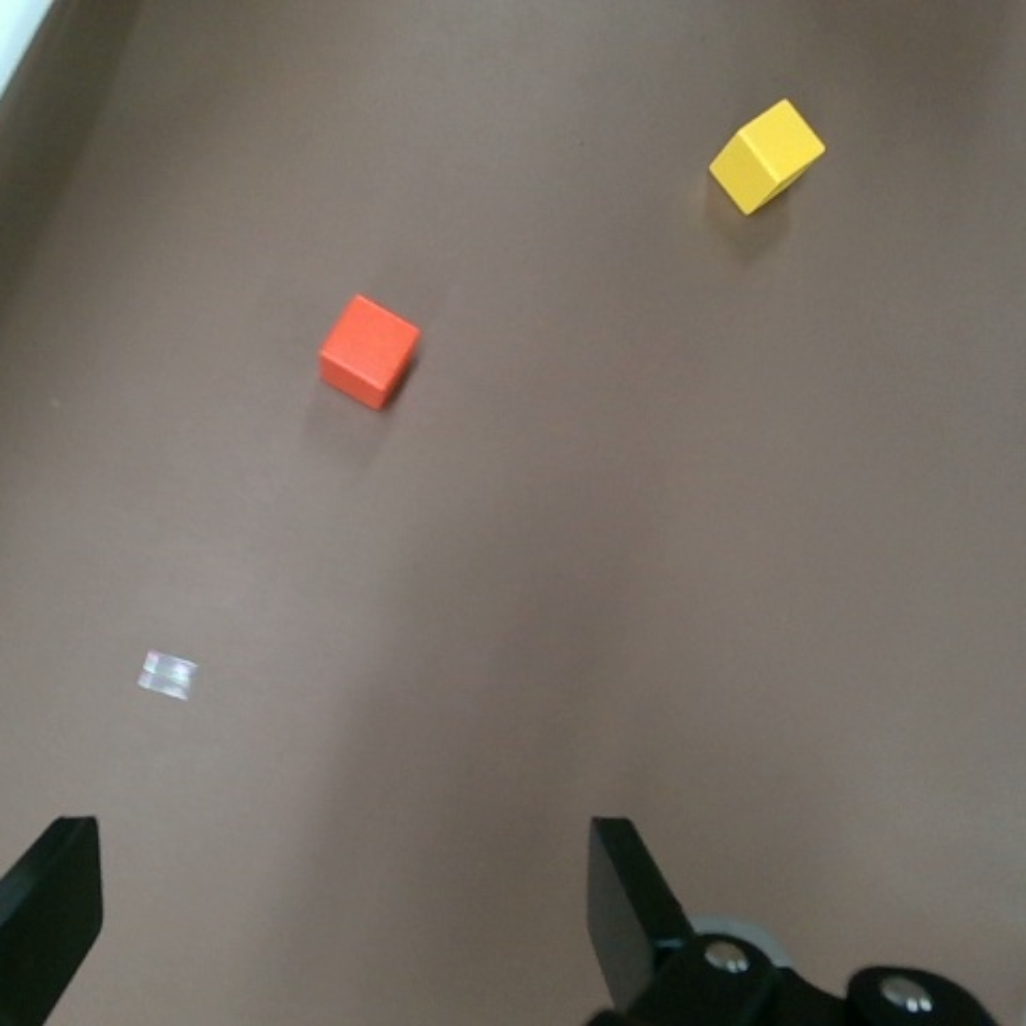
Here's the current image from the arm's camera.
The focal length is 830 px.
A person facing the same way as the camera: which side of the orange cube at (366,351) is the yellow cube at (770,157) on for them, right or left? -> Right
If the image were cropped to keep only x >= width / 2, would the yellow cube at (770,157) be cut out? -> No
